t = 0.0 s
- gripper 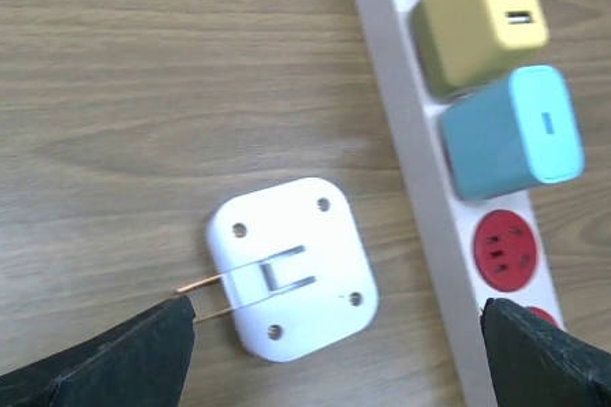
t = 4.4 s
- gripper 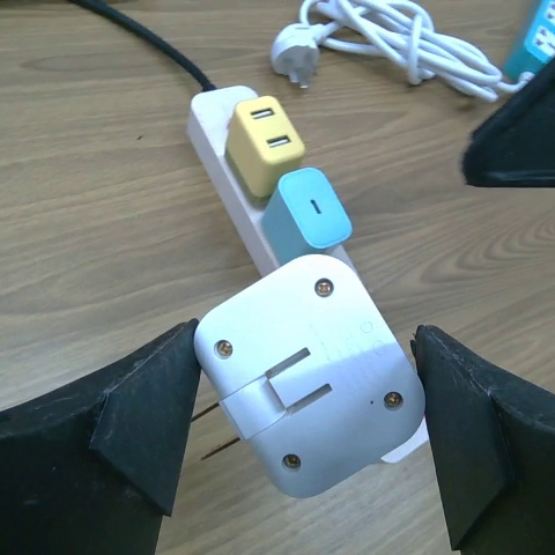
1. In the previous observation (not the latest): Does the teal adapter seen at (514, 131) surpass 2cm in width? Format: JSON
{"value": true}
